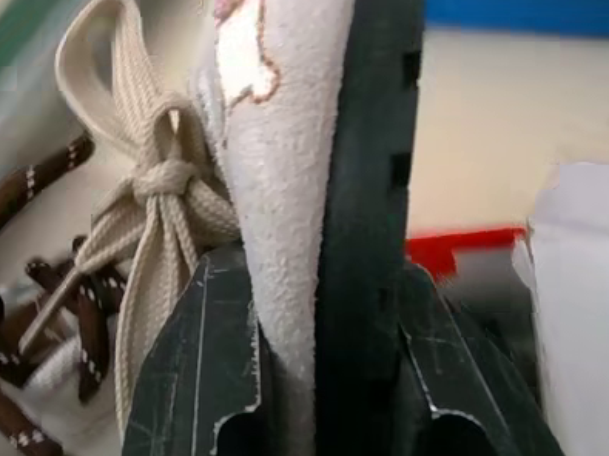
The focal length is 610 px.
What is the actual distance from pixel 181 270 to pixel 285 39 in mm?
47

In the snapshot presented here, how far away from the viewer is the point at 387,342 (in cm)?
6.7

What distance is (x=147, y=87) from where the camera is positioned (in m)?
0.113

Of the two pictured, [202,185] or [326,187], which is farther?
[202,185]

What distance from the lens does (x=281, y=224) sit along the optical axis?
0.067 metres

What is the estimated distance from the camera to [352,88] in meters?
0.070

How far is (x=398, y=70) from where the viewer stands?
0.071 m

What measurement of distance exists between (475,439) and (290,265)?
0.025 meters

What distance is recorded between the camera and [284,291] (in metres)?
0.067

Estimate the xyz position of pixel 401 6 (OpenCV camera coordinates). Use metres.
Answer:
(0.011, -0.026, 0.074)

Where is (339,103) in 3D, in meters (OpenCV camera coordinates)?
(0.004, -0.014, 0.070)

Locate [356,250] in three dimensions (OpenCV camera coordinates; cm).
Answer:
(0.6, 0.2, 6.6)

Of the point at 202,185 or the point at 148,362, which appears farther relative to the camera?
the point at 202,185

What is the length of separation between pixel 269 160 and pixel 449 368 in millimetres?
30

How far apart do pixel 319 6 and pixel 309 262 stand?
0.098 ft

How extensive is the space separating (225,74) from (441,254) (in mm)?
147

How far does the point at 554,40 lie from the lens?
1.108 feet

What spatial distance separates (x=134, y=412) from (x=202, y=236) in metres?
0.049

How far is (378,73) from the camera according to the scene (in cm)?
7.1

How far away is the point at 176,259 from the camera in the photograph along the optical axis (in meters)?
0.104

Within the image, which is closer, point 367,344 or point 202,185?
point 367,344
